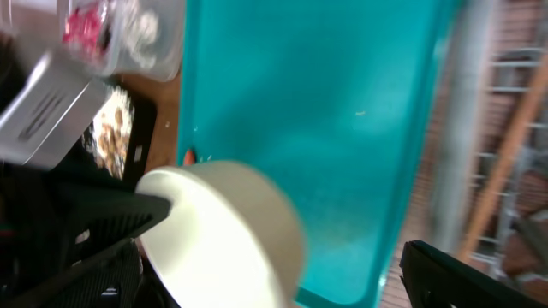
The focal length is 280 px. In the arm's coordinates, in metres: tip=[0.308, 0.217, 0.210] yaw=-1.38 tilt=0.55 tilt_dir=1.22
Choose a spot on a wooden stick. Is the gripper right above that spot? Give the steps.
Wooden stick: pixel (529, 103)
Spot straight below the gripper: (372, 158)
Gap right in the picture ≈ 0.111 m
Gap up in the picture ≈ 0.055 m
Picture right, in the arm's axes = (cos(yaw), sin(yaw)) = (cos(-1.38), sin(-1.38)) = (0.190, -0.982)
Picture up, in the arm's axes = (-sin(yaw), cos(yaw)) = (0.982, 0.190)
Move = gap right × picture right + gap up × picture up = 0.111 × (0.190, -0.982) + 0.055 × (0.982, 0.190) = (0.075, -0.099) m
Target = tip + move = (0.308, 0.217) + (0.075, -0.099) = (0.383, 0.118) m
Length of the move = √(0.075² + (-0.099)²) = 0.124 m
Lined up (within 0.02 m)? 0.124 ≥ 0.02, so no
